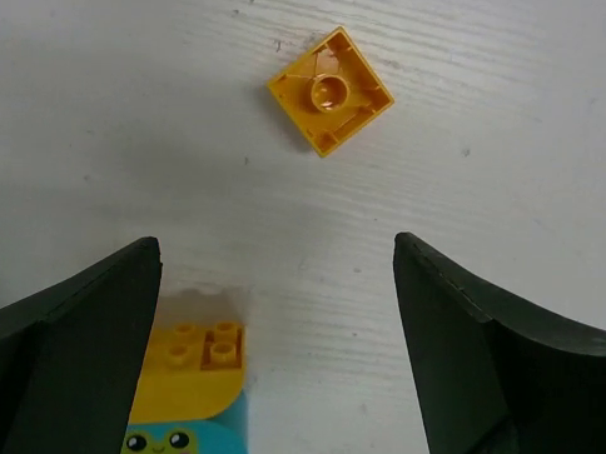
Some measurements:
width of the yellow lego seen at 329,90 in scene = 0.031 metres.
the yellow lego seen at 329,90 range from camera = 0.168 metres.
